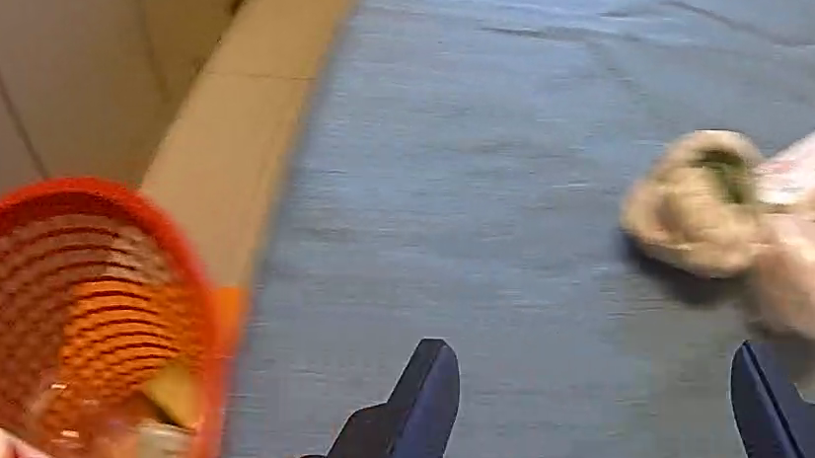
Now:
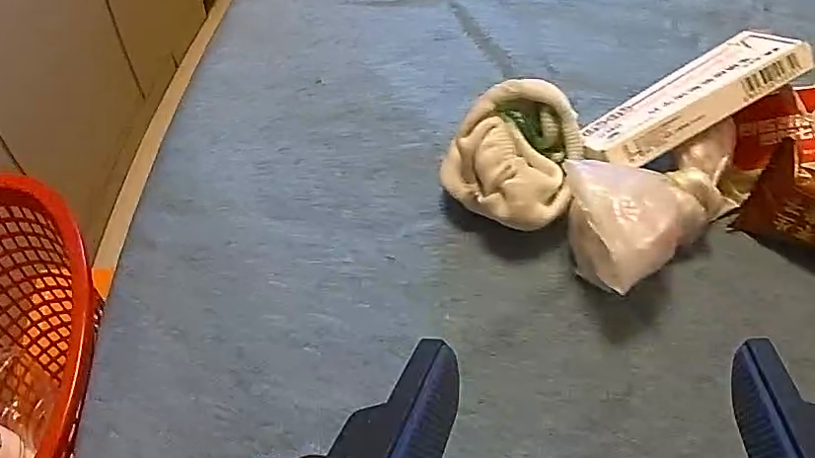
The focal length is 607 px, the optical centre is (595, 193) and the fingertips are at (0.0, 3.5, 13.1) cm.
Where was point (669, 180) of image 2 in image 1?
out of view
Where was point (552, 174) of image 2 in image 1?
[746, 225]
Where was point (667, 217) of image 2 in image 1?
out of view
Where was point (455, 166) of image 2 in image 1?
[649, 212]
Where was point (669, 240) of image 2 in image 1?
out of view
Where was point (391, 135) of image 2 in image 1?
[549, 172]
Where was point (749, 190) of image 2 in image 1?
out of view
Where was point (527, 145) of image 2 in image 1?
[723, 196]
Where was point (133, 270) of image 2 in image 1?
[277, 303]
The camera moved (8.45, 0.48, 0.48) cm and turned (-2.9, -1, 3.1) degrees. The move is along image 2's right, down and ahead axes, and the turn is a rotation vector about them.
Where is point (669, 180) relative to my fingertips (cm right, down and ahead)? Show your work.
Match in image 1: out of view, so can't triangulate
Depth ≈ 24.9 cm
Right of the camera = (x − centre x) × depth ÷ focal length = (669 − 595) × 24.9 ÷ 607 = 3.0 cm
Down from the camera = (y − centre y) × depth ÷ focal length = (180 − 193) × 24.9 ÷ 607 = -0.5 cm
Offset = (right, down, depth) − fingertips = (3.0, -0.5, 24.9) − (0.0, 3.5, 13.1) = (3.0, -4.0, 11.8) cm
Would the fingertips close on that exact spot? no
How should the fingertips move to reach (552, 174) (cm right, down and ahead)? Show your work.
Match in image 1: (746, 225)
Lens distortion: small
Without the rotation = (746, 225) rotated by (2.9, 1, -3.1) degrees = (758, 186)
Parallax in x = 758 − 552 = 206 px
Pixels from centre = 758 − 595 = 163 px
Depth = (focal length × move right − pixels from centre × move ahead) ÷ parallax = (607 × 8.45 − 163 × 0.48) ÷ 206 = (5129.15 − 78.24) ÷ 206 = 5050.91 ÷ 206 = 24.5 cm
Right of the camera = (x − centre x) × depth ÷ focal length = (552 − 595) × 24.5 ÷ 607 = -1.7 cm
Down from the camera = (y − centre y) × depth ÷ focal length = (174 − 193) × 24.5 ÷ 607 = -0.8 cm
Offset = (right, down, depth) − fingertips = (-1.7, -0.8, 24.5) − (0.0, 3.5, 13.1) = (-1.7, -4.3, 11.4) cm
Would the fingertips close on that exact spot? no
